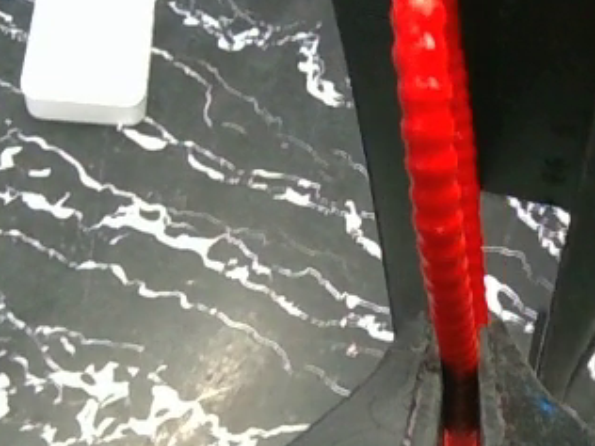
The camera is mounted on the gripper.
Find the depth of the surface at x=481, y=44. Looks like 0.144 m.
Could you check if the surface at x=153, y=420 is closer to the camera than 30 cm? No
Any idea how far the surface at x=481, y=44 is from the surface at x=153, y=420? ~0.359 m
